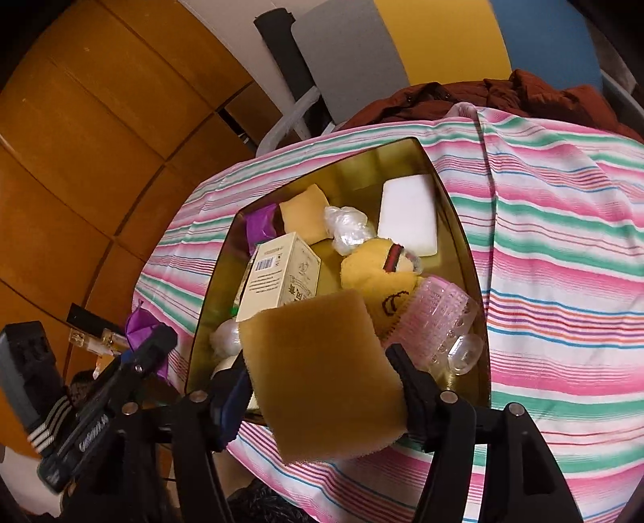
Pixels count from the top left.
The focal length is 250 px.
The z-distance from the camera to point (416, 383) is 0.08 m.
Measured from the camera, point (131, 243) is 0.64 m away.
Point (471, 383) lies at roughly 0.13 m from the camera.
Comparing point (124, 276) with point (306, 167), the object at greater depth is point (124, 276).
